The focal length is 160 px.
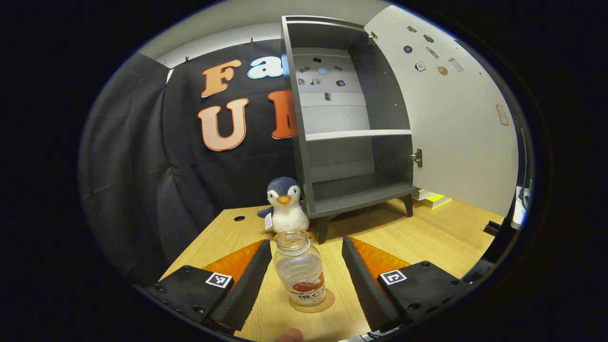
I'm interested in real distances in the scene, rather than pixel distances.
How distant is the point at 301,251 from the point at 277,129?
73.5 centimetres

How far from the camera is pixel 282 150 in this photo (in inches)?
32.20

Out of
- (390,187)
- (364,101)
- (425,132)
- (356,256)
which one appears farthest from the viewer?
(364,101)

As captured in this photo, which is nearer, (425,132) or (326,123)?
(425,132)

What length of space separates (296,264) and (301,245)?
0.032m

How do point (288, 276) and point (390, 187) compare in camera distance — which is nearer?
point (288, 276)

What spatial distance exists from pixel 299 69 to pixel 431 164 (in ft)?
2.354

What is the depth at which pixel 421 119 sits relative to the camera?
0.308m

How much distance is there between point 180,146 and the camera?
723 mm

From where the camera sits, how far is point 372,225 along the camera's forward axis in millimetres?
443

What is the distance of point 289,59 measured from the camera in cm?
29.7

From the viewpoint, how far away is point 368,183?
1.697 feet

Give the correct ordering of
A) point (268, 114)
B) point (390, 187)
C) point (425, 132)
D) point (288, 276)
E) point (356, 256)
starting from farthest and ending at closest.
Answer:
1. point (268, 114)
2. point (390, 187)
3. point (425, 132)
4. point (288, 276)
5. point (356, 256)

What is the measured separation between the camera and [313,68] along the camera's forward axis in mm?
589

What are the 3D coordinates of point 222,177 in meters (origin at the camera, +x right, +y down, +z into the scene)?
(-0.480, 0.032, 0.814)

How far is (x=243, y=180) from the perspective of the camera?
82.1 cm

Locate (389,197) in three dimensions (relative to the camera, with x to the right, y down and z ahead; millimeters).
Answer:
(244, 81, 373)

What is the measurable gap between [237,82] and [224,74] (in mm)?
149

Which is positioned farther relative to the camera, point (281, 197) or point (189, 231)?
point (189, 231)

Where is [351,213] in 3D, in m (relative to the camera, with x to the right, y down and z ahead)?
(0.193, 0.180, 0.556)

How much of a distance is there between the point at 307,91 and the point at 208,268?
2.442 feet

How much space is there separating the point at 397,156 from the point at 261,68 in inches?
38.03

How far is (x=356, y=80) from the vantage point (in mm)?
619
